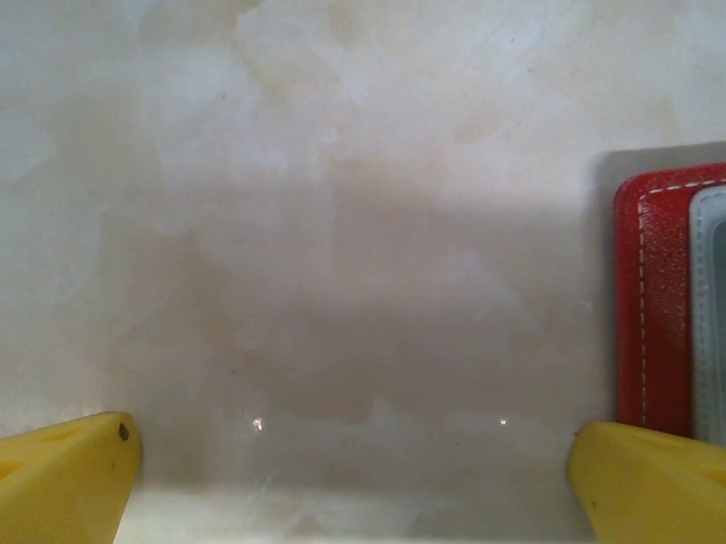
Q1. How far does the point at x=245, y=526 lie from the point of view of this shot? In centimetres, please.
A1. Around 9.8 cm.

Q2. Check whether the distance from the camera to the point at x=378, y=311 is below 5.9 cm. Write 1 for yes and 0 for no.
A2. 0

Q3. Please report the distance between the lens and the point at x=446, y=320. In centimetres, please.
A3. Around 8.9 cm.

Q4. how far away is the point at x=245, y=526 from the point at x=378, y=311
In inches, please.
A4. Around 2.2 in.

